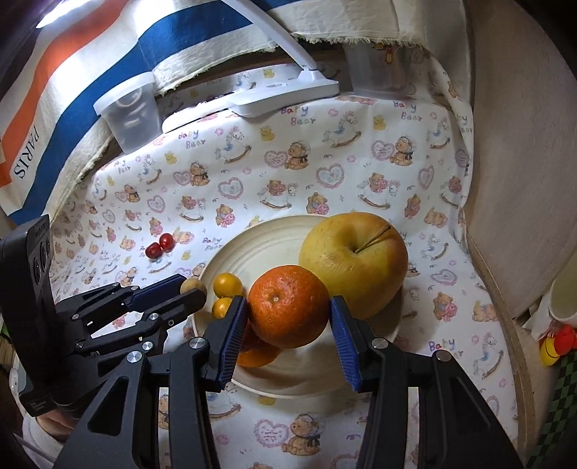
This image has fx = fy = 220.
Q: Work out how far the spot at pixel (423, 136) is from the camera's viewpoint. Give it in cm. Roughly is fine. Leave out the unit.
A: 21
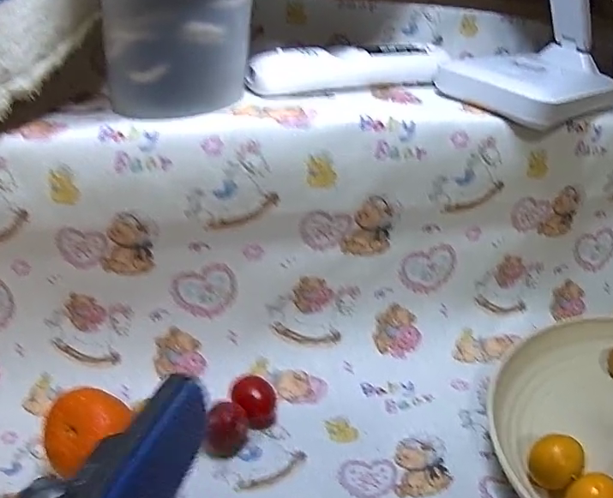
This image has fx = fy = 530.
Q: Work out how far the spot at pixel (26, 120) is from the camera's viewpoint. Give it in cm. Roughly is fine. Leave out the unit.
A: 25
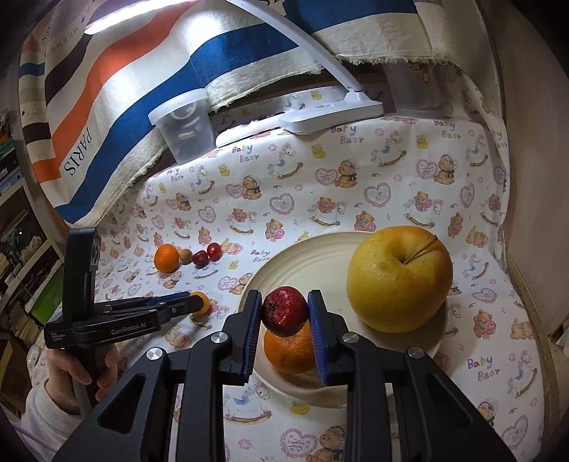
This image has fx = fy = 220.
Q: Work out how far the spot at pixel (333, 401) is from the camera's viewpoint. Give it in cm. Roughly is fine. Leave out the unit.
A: 12
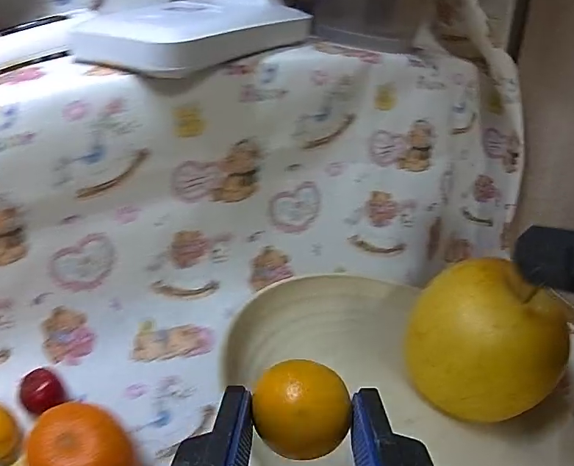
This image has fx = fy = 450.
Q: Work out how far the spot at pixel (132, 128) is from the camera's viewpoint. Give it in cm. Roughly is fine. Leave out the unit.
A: 20
